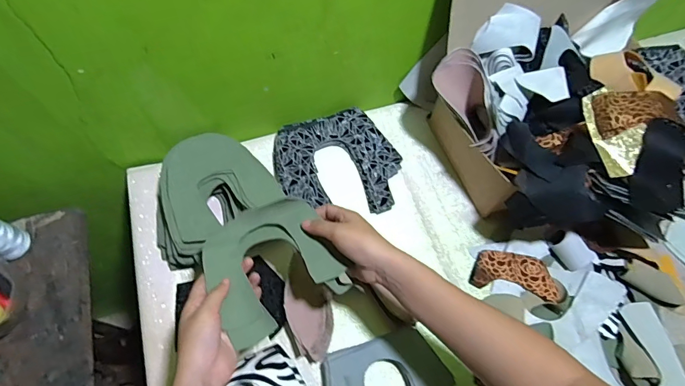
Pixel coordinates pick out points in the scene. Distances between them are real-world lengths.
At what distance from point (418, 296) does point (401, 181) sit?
0.845ft

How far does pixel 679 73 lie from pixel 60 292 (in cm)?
91.7

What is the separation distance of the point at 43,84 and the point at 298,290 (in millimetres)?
398

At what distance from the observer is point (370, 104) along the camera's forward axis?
27.35 inches

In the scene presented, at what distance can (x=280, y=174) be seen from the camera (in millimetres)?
630

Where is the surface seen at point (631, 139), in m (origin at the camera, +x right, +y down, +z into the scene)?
(0.355, -0.066, 0.495)

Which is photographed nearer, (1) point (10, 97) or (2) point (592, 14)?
(1) point (10, 97)

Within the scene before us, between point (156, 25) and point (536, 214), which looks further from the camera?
point (536, 214)

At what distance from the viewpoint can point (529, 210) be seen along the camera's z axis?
0.51 meters

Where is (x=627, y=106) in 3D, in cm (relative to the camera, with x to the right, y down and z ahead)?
(35.6, -10.8, 50.5)

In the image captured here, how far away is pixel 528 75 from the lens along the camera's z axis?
55.6cm

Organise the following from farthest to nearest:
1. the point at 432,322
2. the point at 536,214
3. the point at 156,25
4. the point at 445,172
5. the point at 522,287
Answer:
the point at 445,172, the point at 522,287, the point at 536,214, the point at 156,25, the point at 432,322

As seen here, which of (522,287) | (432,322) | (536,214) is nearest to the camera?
(432,322)

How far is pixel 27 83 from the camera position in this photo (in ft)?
1.54

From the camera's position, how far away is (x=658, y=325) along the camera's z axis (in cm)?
53.6

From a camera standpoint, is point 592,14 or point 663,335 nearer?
point 663,335

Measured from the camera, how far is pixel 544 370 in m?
0.35

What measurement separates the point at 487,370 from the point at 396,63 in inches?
17.60

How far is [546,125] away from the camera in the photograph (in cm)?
55.6

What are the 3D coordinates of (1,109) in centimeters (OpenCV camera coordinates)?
(-41.8, -10.2, 49.5)

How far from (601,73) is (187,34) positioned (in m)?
0.54

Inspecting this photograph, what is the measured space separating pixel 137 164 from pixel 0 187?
0.20 metres

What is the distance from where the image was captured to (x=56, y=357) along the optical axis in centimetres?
53.6
